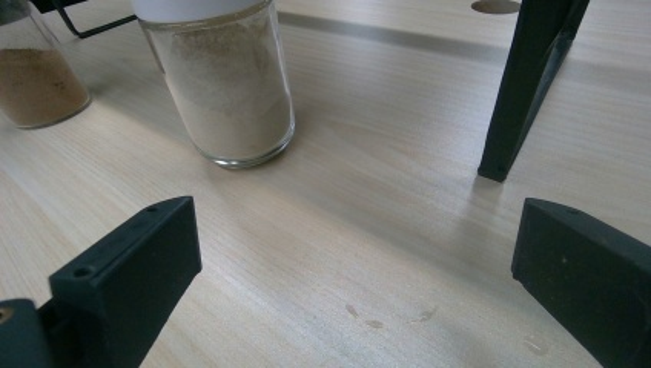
Q: Tell me how far into the scene the surface at (x=611, y=66) sits, measured from the camera. (in millimetres)
A: 213
Q: Has the surface at (x=105, y=22) got more than 900 mm of space between it and the camera? Reply YES or NO.
A: NO
Q: whats closer to the camera the surface at (x=56, y=89) or the surface at (x=145, y=287)
A: surface at (x=145, y=287)
